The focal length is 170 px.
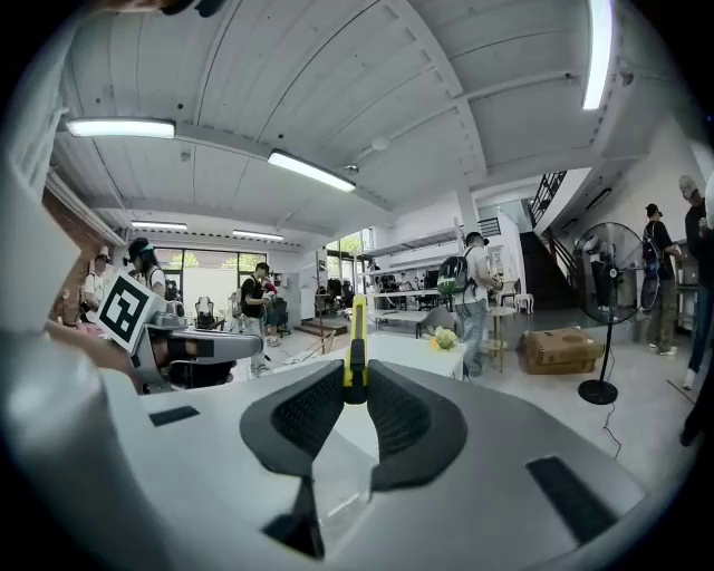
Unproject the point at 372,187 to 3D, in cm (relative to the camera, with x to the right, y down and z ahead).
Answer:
(22.7, -174.0, 281.1)

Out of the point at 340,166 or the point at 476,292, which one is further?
the point at 340,166

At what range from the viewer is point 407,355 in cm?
79.4

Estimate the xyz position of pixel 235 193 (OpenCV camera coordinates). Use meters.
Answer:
(-2.147, -1.578, 2.351)

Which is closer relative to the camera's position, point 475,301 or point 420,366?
point 420,366

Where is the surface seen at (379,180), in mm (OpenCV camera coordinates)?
(345, -1762, 2590)

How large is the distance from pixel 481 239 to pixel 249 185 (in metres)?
3.405

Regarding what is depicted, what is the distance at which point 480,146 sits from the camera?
1.449 meters

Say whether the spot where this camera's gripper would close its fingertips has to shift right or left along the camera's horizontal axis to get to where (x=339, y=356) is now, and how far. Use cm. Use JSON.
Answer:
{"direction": "left", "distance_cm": 9.6}

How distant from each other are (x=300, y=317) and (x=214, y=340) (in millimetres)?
5683

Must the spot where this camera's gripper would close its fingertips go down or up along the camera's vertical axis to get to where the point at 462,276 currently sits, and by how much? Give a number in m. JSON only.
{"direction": "up", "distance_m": 0.131}

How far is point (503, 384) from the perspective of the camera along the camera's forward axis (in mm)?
1357

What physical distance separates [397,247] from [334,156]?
1.805m

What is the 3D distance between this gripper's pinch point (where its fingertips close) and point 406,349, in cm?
86.8

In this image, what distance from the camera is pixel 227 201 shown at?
2.500 meters

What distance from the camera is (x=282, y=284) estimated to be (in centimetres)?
516.6

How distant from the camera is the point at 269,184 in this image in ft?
7.657

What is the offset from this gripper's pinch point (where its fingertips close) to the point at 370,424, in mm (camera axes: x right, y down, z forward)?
(36, 298, 245)

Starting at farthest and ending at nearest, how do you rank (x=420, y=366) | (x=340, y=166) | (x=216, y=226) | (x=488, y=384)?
(x=216, y=226)
(x=340, y=166)
(x=488, y=384)
(x=420, y=366)

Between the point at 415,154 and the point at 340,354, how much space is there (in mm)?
2604

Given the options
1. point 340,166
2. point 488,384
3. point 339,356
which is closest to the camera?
point 339,356

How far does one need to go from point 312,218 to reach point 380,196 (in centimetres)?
172.2

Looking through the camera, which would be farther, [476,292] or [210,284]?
[210,284]

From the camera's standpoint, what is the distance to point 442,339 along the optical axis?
77.5cm

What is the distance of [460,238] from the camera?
206.6 centimetres

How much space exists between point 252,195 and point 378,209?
7.922ft

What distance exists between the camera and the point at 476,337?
150.3 cm
